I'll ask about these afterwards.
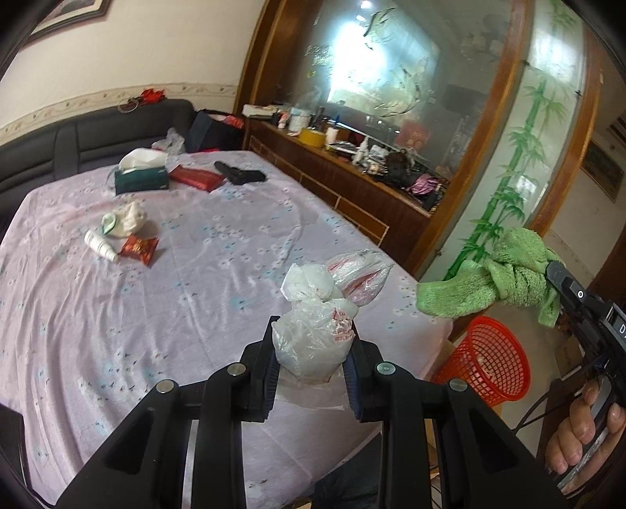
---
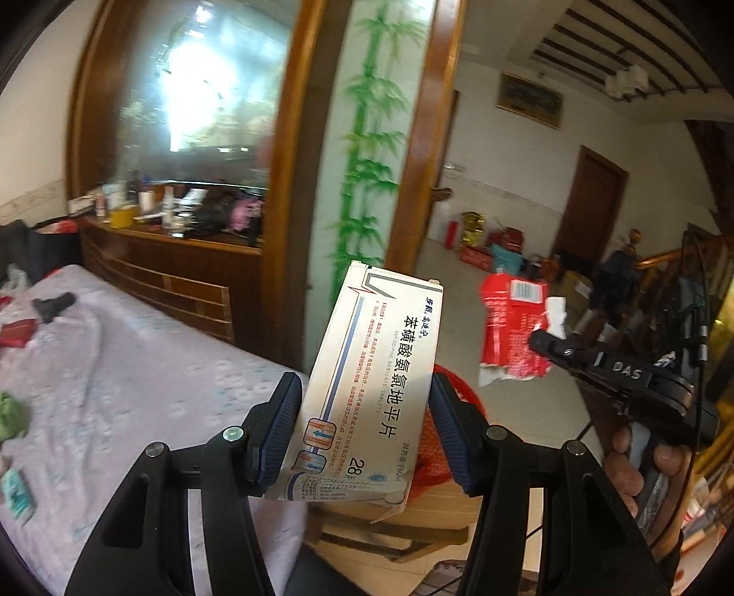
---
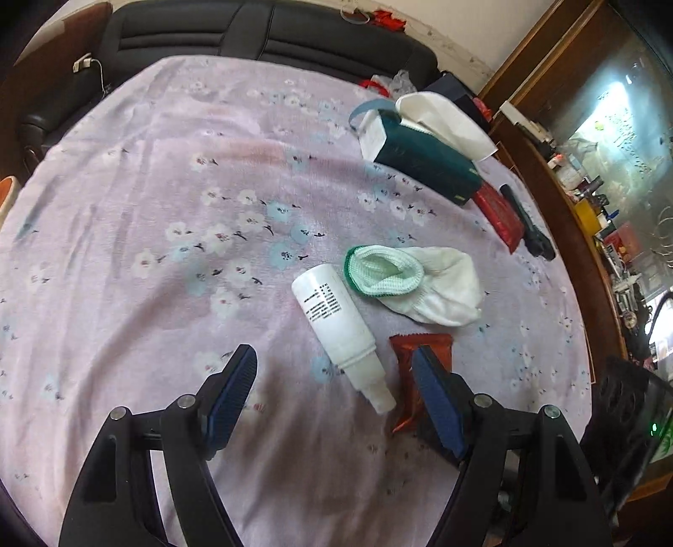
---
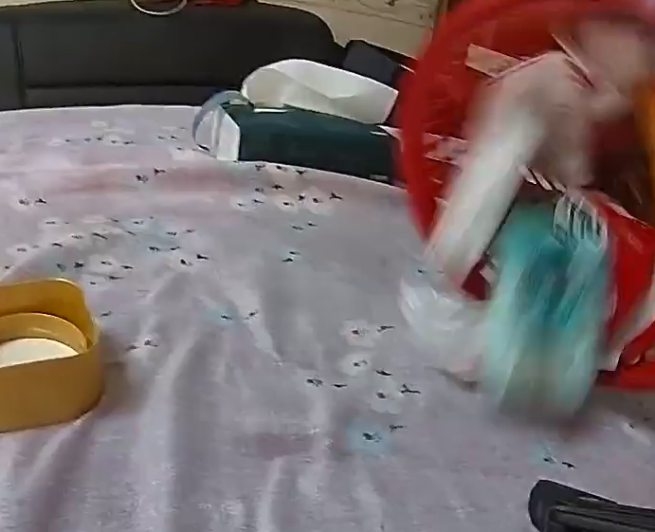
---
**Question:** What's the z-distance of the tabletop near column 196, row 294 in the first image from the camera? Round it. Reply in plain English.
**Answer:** It's 0.32m away.

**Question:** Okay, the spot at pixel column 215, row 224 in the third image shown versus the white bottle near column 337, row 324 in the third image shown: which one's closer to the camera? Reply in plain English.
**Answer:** Pretty sure it's the white bottle near column 337, row 324 in the third image shown.

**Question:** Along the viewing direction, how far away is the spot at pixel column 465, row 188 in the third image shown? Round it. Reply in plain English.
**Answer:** Roughly 0.27m from the viewpoint.

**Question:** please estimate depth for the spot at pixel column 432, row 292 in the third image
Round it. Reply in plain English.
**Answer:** The spot at pixel column 432, row 292 in the third image sits about 0.17m away.

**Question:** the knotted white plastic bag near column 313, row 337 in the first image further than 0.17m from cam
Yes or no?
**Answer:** no

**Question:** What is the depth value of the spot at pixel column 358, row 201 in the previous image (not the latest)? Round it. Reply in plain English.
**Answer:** Somewhere near 0.23m.

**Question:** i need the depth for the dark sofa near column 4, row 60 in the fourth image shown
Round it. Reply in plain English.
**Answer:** Close to 1.23m.

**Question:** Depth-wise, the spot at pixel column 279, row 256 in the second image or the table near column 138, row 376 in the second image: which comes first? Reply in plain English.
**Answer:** That's the table near column 138, row 376 in the second image.

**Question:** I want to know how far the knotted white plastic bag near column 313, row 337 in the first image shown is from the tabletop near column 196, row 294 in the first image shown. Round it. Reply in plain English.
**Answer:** Somewhere around 0.28m.

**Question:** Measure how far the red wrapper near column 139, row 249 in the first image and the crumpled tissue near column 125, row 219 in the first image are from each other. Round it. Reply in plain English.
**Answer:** ~0.08m

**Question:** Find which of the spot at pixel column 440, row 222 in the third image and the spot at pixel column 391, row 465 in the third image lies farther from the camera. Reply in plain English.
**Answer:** The spot at pixel column 440, row 222 in the third image is more distant.

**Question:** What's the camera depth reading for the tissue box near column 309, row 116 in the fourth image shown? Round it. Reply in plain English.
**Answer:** It's roughly 0.50m from the lens.

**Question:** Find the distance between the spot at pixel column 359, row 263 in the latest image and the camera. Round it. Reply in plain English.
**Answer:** Roughly 0.38m.

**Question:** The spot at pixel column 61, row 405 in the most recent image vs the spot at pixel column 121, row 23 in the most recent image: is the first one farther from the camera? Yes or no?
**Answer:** no

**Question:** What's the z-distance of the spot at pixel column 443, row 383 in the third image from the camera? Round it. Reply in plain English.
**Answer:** Maybe 0.08m.

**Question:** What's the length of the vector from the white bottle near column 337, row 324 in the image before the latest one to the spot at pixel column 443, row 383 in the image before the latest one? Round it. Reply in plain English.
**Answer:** My estimate is 0.07m.

